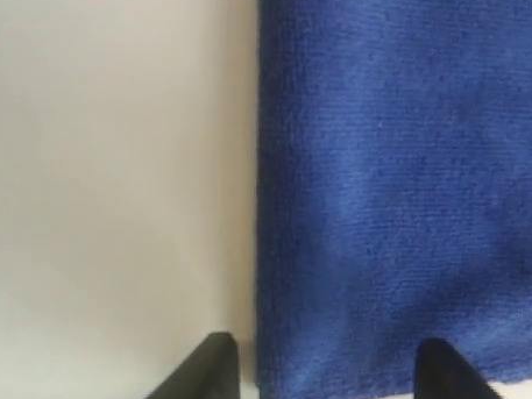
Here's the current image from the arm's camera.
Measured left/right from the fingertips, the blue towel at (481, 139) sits 4 centimetres to the right.
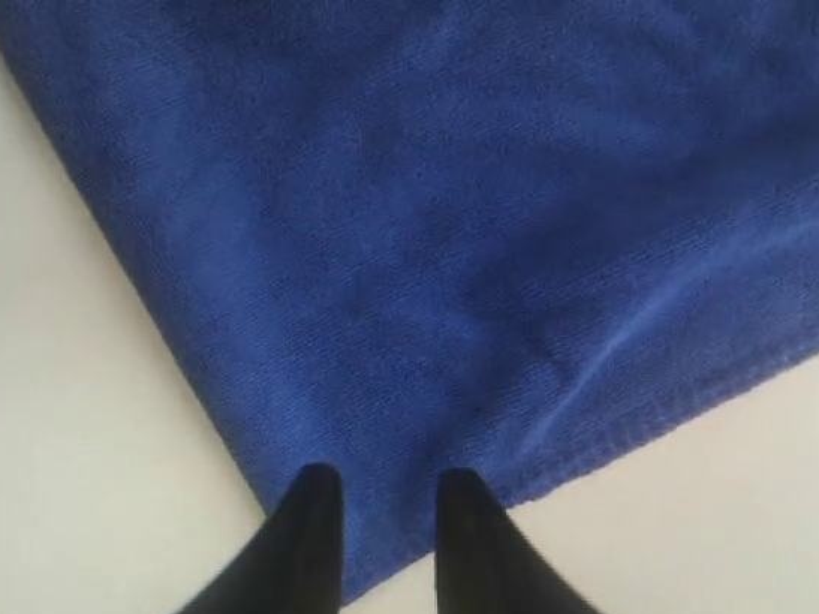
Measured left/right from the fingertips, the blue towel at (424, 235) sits 1 centimetre to the right.
